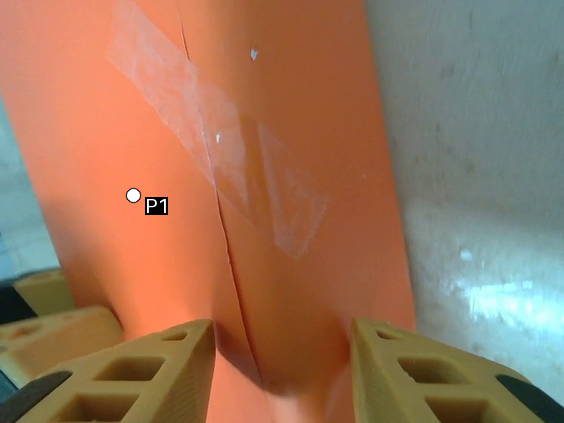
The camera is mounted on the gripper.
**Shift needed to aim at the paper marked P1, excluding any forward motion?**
4.6 cm to the left / 2.9 cm up

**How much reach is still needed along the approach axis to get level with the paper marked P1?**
2.8 cm

